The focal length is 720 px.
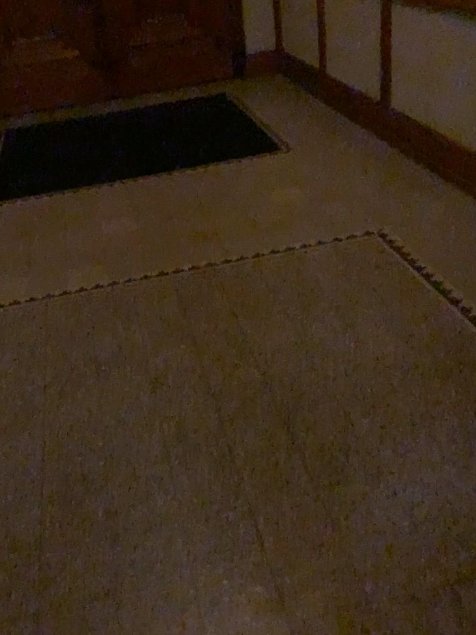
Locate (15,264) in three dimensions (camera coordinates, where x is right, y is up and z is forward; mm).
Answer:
(-1173, 281, 3733)

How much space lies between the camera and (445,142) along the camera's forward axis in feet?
13.2

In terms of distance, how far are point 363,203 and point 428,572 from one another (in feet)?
8.23

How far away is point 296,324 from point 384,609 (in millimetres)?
1367

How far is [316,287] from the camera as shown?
3.14m

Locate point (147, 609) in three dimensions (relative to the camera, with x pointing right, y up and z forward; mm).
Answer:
(-225, -726, 1743)

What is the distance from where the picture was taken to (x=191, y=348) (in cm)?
281

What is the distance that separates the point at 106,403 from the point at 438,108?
2625 millimetres

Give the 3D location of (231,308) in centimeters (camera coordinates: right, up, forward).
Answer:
(-3, 4, 306)

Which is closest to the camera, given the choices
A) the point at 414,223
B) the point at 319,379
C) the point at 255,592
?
the point at 255,592

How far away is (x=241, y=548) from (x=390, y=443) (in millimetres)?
598

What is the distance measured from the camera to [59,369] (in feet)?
9.08

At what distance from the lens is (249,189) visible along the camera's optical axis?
433cm

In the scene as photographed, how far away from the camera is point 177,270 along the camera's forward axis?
344 centimetres

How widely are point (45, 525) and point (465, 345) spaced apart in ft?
5.19

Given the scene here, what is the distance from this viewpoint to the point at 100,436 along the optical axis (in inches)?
93.2

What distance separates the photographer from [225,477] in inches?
84.2

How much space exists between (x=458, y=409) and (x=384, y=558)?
672 mm

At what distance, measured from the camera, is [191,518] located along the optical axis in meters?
2.00

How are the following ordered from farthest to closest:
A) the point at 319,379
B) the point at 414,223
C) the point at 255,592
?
1. the point at 414,223
2. the point at 319,379
3. the point at 255,592

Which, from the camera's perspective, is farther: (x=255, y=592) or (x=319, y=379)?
(x=319, y=379)
